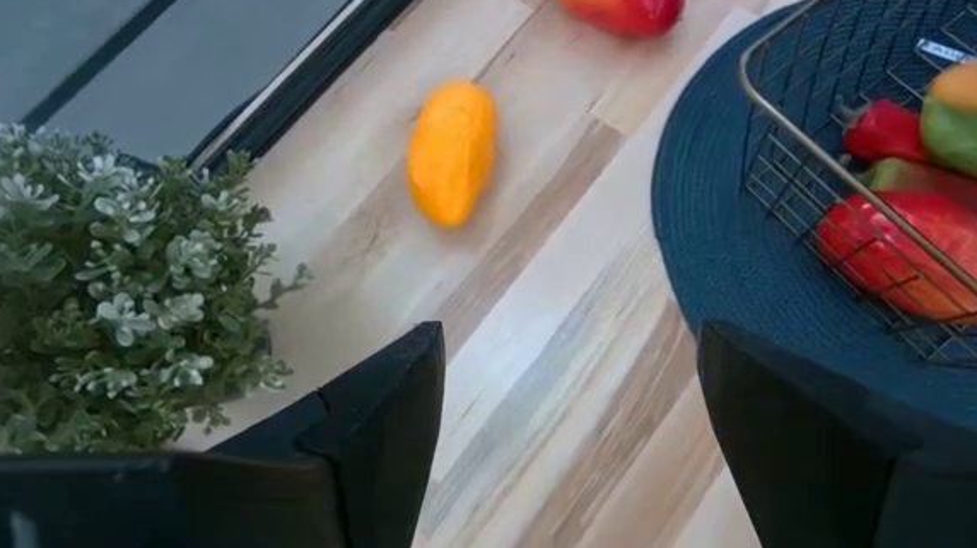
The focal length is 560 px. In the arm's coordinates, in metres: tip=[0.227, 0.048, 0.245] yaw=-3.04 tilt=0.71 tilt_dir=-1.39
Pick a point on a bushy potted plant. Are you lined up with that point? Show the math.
Bushy potted plant: at (117, 251)
Going straight down, the gripper lands at: (567, 423)
Gap right in the picture ≈ -0.183 m
Gap up in the picture ≈ 0.058 m
Picture right, in the arm's axes = (cos(yaw), sin(yaw)) = (cos(-3.04), sin(-3.04)) = (-0.995, -0.101)
Picture up, in the arm's axes = (-sin(yaw), cos(yaw)) = (0.101, -0.995)
Move = gap right · picture right + gap up · picture up = -0.183 · (-0.995, -0.101) + 0.058 · (0.101, -0.995) = (0.188, -0.039) m
Target = tip + move = (0.227, 0.048) + (0.188, -0.039) = (0.415, 0.009) m
Distance to move = √(0.188² + (-0.039)²) = 0.192 m
Lined up (within 0.02 m)? 0.192 ≥ 0.02, so no
